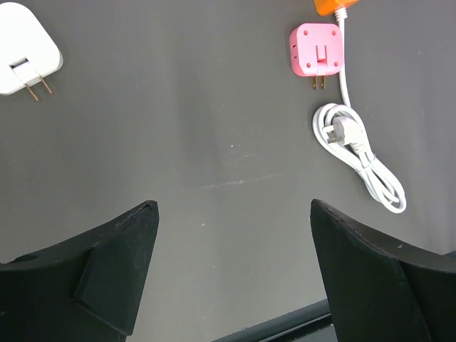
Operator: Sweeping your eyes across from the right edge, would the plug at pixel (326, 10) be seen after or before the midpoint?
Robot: Before.
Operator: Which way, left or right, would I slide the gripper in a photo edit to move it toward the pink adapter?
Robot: Right.
